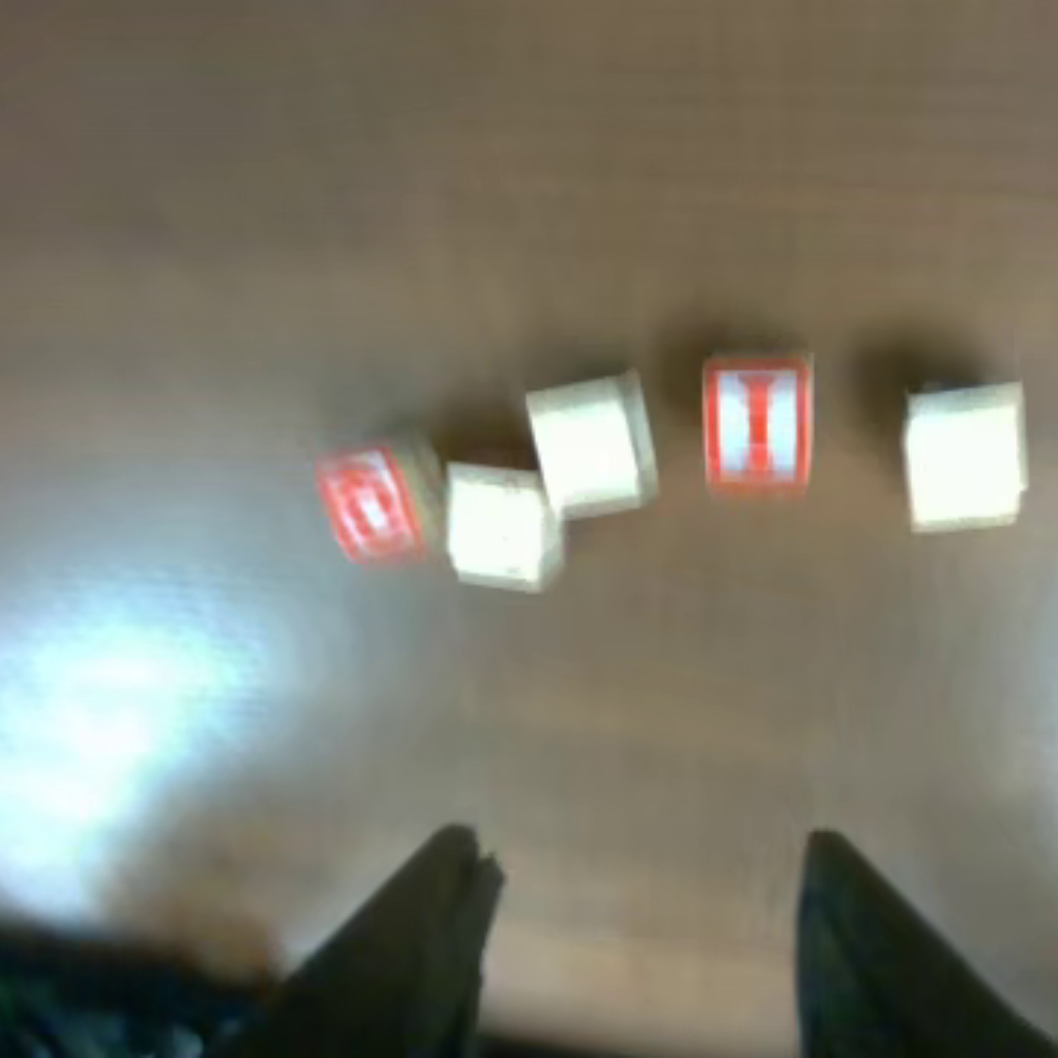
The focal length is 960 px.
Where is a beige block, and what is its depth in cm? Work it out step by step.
Position in the image: (968, 456)
Opposite edges: (907, 461), (1027, 453)
Size in the image = √((1027 − 907)² + (461 − 453)²) = 120 px
Physical size ≈ 3.5 cm
Depth = focal length × physical size ÷ size in the image = 960 × 3.5 ÷ 120 = 28.0 cm
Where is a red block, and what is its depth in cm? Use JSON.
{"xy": [377, 498], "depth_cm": 33.1}
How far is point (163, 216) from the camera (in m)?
0.356
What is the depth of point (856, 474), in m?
0.322
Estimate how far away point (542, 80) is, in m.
0.316
